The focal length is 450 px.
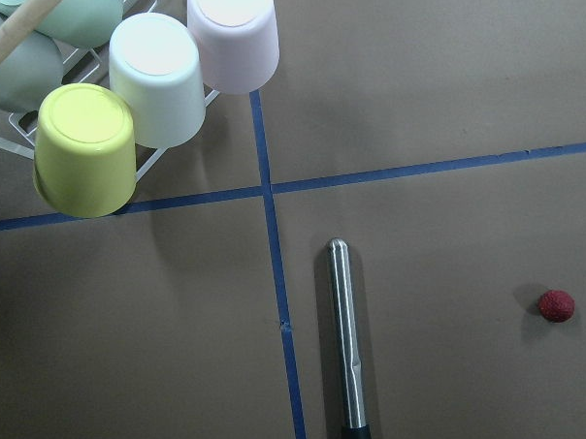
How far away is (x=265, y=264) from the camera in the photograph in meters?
0.44

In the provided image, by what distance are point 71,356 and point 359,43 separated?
416 mm

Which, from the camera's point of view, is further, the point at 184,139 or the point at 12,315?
the point at 12,315

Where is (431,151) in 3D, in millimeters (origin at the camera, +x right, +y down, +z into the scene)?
(138, -68, 450)

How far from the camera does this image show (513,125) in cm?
45.3

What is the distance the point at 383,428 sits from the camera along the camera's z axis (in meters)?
0.43

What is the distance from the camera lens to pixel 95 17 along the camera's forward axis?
355mm

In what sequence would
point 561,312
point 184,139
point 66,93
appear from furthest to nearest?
point 561,312
point 184,139
point 66,93

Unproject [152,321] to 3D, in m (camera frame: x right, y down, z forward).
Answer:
(-0.134, 0.097, 0.432)

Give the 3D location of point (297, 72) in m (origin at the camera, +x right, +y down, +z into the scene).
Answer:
(0.004, -0.149, 0.454)

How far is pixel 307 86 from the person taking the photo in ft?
1.49

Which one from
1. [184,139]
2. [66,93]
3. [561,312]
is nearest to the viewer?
[66,93]

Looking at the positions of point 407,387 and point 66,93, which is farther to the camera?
point 407,387

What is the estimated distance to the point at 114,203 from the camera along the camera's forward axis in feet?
1.15

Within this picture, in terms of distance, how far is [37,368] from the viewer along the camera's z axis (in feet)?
1.40

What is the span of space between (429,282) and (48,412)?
1.253ft

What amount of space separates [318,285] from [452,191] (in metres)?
0.16

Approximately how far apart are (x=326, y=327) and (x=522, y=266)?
0.664ft

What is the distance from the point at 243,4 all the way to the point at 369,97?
0.19 m

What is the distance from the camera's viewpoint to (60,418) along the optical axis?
42.4 centimetres

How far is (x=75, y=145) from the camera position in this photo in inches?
11.34

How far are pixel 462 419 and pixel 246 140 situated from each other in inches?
13.44
